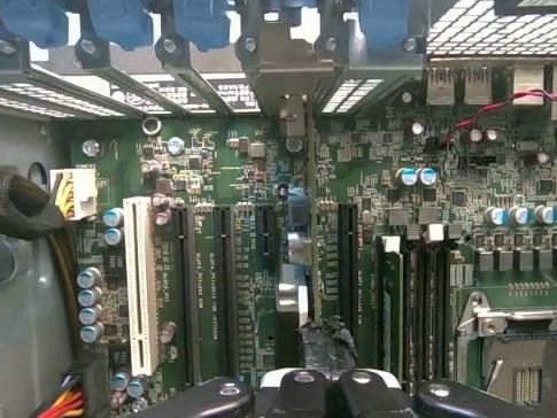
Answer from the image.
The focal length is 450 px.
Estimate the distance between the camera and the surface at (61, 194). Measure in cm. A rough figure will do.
20 centimetres
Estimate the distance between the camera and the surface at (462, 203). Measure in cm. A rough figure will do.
23 centimetres
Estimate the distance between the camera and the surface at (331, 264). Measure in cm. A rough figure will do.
23 centimetres
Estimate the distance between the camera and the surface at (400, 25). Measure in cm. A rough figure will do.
10 centimetres
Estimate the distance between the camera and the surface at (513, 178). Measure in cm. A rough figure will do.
22 centimetres
